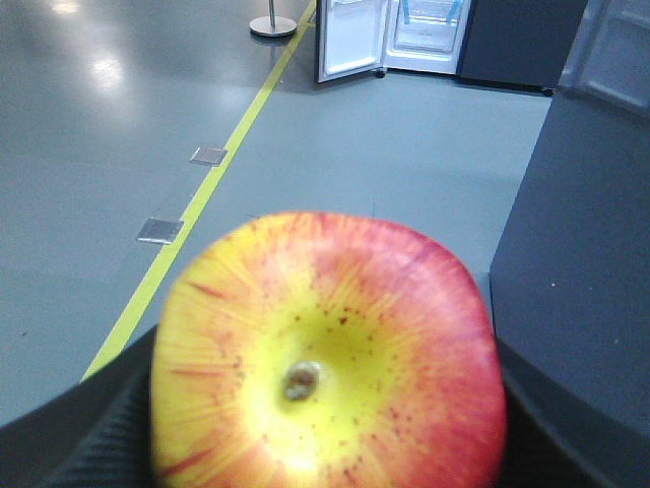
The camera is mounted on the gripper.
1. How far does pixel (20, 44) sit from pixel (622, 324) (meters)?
3.172 m.
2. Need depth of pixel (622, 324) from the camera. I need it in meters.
0.725 m.
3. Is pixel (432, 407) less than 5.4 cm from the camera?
Nope.
